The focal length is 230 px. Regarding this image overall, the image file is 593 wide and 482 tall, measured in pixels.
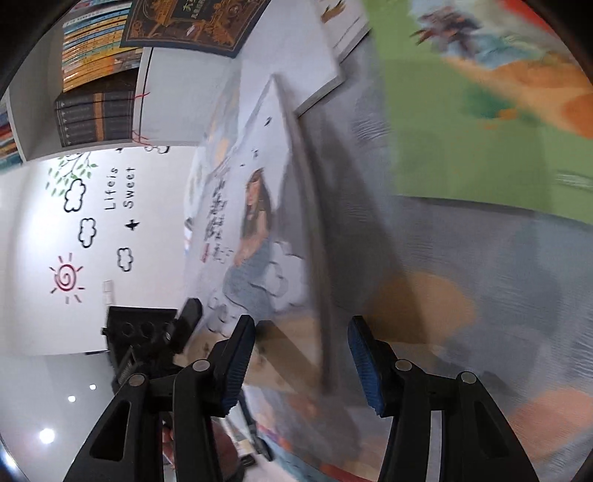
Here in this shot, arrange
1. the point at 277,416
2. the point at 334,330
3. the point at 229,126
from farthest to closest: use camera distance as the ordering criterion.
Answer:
1. the point at 229,126
2. the point at 277,416
3. the point at 334,330

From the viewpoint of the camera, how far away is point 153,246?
1.349m

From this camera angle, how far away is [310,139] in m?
0.136

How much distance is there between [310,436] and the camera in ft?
0.561

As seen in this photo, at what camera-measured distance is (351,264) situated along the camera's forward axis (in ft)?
0.391

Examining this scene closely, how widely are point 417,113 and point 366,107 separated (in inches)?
1.47

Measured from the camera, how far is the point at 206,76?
1.080ft

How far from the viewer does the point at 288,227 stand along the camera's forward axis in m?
0.126

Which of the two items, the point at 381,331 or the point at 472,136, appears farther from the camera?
the point at 381,331

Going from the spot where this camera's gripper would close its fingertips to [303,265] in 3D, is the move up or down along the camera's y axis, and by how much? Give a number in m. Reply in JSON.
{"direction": "up", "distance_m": 0.034}

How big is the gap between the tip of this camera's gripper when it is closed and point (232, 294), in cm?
5.4

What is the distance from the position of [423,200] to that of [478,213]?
2.5 cm

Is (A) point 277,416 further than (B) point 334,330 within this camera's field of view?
Yes

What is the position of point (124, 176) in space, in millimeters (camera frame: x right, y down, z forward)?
(-1373, -669, 1321)

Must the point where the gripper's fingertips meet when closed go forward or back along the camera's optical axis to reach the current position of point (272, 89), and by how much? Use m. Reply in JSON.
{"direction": "forward", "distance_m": 0.022}

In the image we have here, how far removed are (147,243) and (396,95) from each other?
1666 mm

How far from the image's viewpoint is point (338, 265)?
128mm

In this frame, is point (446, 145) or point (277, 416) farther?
point (277, 416)

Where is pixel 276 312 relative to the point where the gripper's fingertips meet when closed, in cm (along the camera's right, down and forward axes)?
(-1.4, -0.8, -0.5)

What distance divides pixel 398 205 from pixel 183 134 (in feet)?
1.925

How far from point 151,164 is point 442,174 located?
202.8 centimetres

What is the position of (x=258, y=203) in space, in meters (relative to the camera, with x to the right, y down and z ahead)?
(-0.027, -0.038, 0.148)

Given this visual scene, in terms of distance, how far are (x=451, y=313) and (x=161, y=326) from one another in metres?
0.278

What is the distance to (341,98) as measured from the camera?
10.8 cm

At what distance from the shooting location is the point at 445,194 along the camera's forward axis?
7.1 cm

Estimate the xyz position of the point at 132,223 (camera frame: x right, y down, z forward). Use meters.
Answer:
(-1.187, -0.273, 1.299)

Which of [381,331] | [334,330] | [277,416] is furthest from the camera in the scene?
[277,416]
